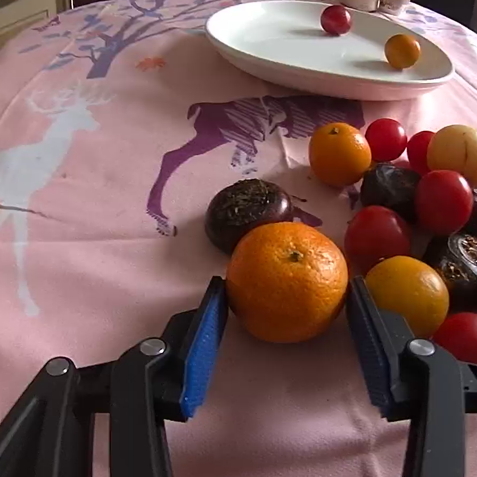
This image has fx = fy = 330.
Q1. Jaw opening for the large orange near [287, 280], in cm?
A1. 4.4

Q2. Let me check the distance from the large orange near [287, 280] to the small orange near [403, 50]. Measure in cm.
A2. 29.0

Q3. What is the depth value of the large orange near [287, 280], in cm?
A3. 10.4

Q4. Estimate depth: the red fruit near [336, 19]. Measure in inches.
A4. 13.4

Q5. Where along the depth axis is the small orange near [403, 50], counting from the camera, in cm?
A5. 29.5

